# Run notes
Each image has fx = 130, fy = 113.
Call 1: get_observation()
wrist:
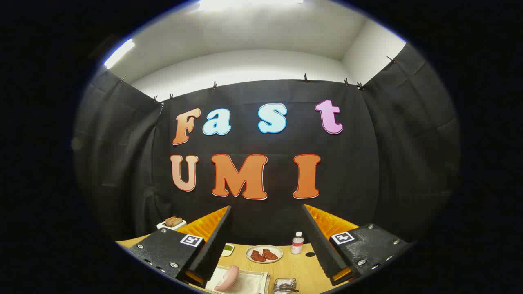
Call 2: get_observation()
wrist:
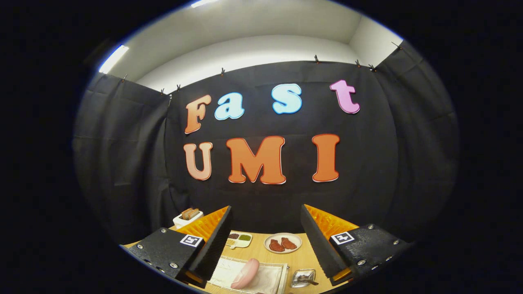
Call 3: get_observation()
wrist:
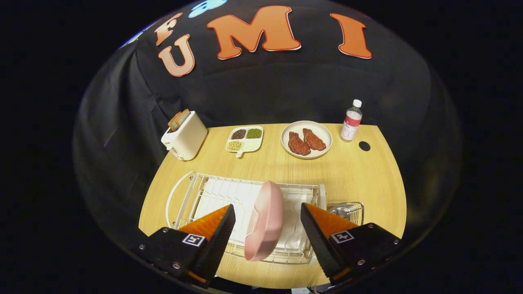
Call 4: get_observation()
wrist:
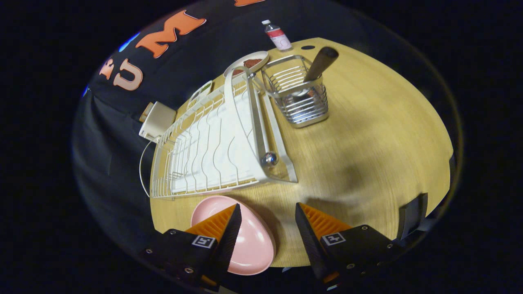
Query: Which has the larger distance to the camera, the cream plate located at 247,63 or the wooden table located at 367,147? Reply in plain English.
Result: It would be the cream plate.
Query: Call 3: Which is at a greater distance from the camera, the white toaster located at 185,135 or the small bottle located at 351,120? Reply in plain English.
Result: Probably the white toaster.
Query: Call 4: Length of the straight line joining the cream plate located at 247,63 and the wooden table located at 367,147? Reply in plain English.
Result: It's about 50.9 centimetres.
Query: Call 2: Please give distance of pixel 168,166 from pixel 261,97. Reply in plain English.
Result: That's roughly 99.4 centimetres.
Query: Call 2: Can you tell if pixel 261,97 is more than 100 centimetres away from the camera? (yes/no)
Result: no
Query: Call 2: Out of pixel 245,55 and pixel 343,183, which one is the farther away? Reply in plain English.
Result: Pixel 245,55 lies farther out.
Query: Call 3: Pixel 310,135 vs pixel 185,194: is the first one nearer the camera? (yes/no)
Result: no
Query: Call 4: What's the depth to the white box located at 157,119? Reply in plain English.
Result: I'd say 46.7 centimetres.
